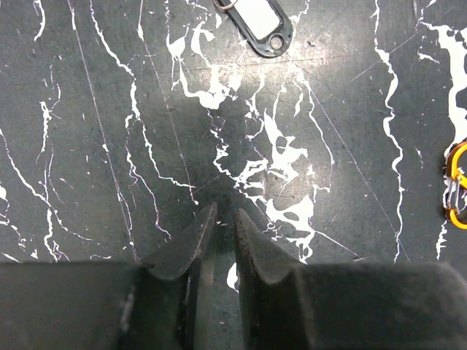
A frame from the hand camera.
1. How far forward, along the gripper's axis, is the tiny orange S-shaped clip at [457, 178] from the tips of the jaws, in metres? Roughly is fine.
Estimated 0.02 m.
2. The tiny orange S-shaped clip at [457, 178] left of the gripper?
no
